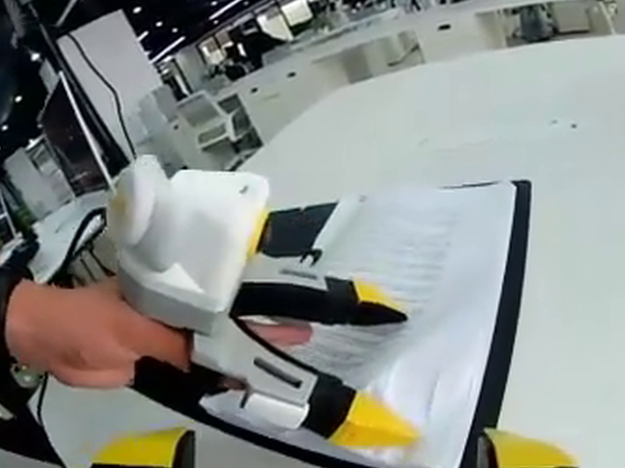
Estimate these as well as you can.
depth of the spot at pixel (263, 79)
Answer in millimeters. 3026 mm
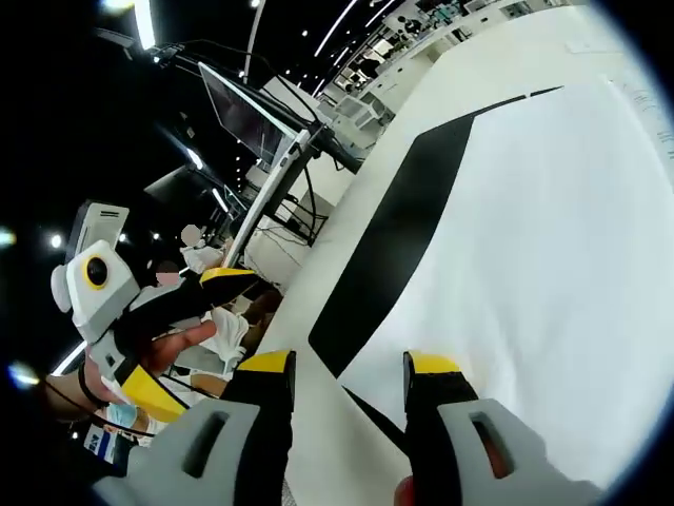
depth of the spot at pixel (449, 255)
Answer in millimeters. 137 mm
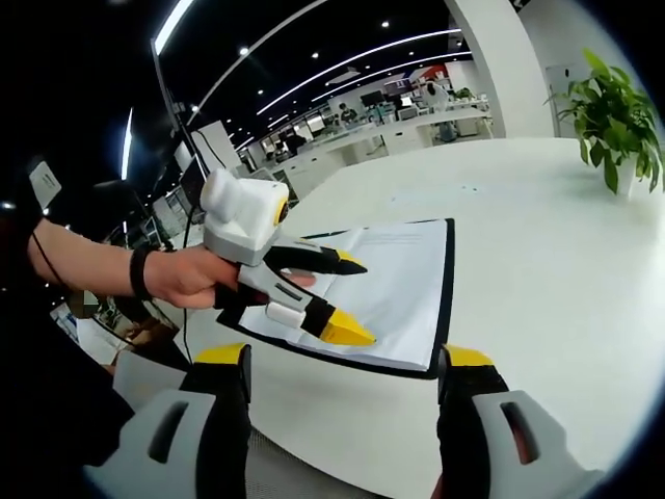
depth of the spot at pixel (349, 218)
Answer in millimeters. 596 mm
